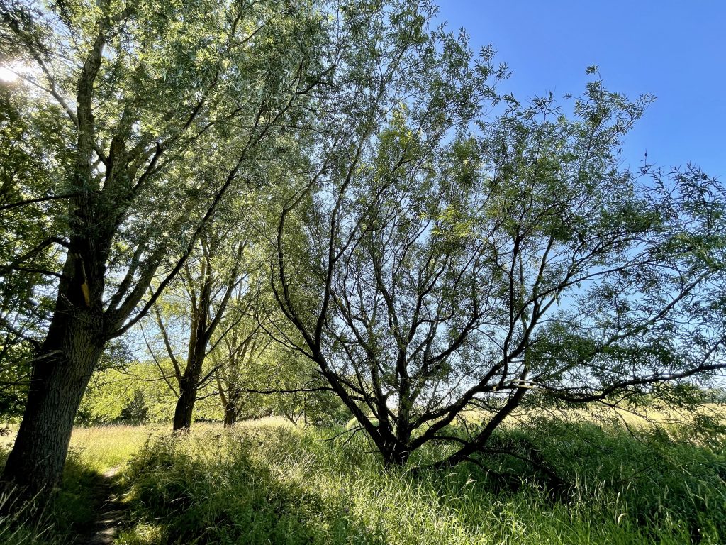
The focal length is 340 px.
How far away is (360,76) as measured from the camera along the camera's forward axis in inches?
245

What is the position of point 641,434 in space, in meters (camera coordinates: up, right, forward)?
(-2.62, 4.51, 5.47)

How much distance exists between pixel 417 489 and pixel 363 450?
3.46m

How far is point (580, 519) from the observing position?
3834 millimetres

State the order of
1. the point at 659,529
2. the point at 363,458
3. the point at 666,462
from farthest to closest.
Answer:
the point at 363,458, the point at 666,462, the point at 659,529

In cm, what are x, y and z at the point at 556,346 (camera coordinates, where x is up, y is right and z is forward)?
(-116, 305, 532)

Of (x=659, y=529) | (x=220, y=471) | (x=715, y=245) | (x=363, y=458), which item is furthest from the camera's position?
(x=363, y=458)

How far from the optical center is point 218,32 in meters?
5.26

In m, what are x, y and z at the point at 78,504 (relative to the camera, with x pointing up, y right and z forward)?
(-4.08, -5.01, 5.96)

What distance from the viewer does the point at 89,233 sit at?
6055 mm

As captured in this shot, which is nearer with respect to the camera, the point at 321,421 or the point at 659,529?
the point at 659,529

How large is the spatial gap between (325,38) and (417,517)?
7197 millimetres

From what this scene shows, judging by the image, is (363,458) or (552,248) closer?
(552,248)

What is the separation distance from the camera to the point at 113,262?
6.50 meters

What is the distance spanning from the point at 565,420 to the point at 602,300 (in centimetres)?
237

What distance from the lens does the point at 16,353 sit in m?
7.84

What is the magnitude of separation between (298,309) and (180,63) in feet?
16.7

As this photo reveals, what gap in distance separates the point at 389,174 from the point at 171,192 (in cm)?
426

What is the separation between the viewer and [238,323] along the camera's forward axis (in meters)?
12.9

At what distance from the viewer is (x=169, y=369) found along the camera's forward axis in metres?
15.8

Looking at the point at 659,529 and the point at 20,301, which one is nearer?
the point at 659,529

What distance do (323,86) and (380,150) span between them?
1667 millimetres

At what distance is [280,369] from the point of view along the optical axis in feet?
26.7
